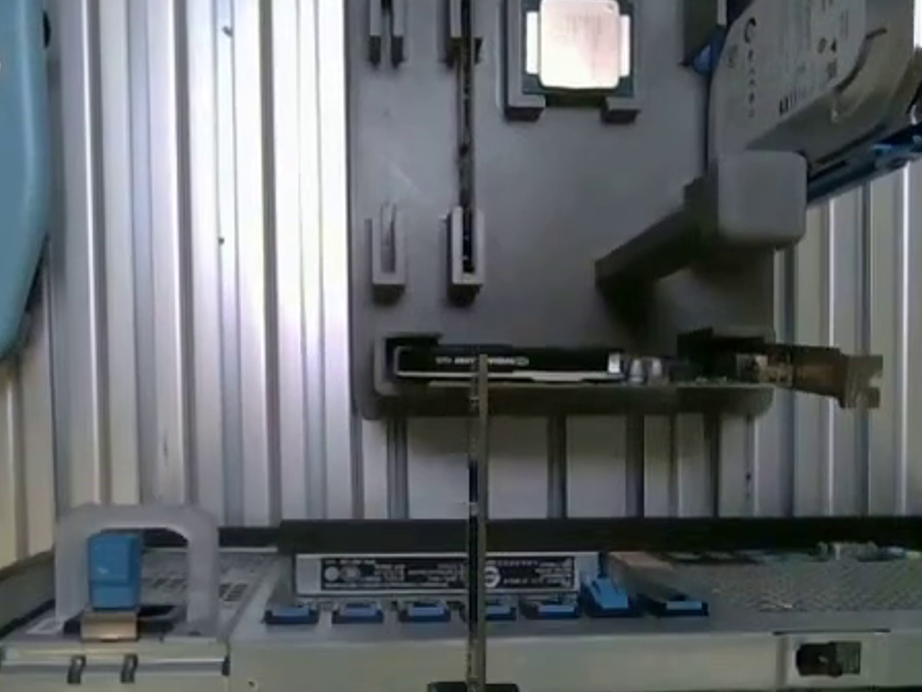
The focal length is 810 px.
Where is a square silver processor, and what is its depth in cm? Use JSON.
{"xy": [575, 36], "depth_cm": 37.3}
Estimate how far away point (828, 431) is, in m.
0.41
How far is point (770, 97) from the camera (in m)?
0.33
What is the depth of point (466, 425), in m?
0.40
